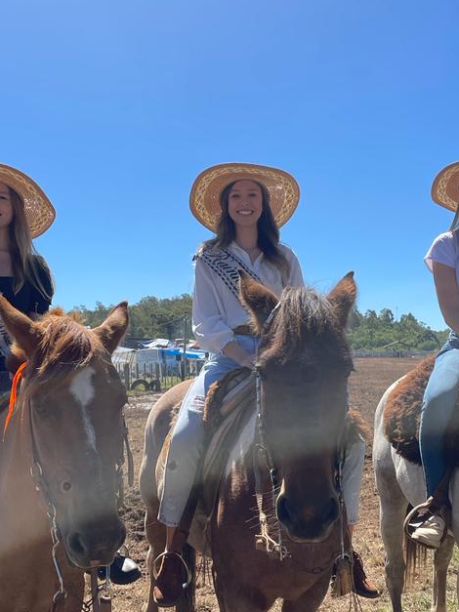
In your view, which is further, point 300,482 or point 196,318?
point 196,318

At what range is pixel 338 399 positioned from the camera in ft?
7.78

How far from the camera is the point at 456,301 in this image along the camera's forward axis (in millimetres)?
3899

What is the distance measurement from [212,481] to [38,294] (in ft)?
6.18

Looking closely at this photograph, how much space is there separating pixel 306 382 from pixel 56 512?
1228 millimetres

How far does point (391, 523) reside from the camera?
177 inches

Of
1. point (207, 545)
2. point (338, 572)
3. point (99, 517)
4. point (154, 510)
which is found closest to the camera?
point (99, 517)

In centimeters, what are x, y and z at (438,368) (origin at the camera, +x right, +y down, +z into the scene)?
(152, 46, 387)

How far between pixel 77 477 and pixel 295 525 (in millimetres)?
941

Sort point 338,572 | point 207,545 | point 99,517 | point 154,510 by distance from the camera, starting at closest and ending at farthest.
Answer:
1. point 99,517
2. point 338,572
3. point 207,545
4. point 154,510

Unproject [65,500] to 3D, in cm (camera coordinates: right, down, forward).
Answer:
(-69, 83, 230)

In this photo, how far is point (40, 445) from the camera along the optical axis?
2.42 metres

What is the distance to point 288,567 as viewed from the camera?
2.79m

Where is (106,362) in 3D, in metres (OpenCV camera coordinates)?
(-0.56, 0.27, 2.55)

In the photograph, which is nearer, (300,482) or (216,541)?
(300,482)

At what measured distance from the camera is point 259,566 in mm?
2845

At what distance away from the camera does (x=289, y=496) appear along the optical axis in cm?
227

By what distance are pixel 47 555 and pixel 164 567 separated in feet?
2.79

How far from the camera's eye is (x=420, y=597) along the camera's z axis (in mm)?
5190

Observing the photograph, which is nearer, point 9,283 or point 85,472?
point 85,472

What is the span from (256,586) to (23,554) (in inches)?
48.5

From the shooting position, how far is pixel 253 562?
2.85 m

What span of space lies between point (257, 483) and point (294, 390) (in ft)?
2.73
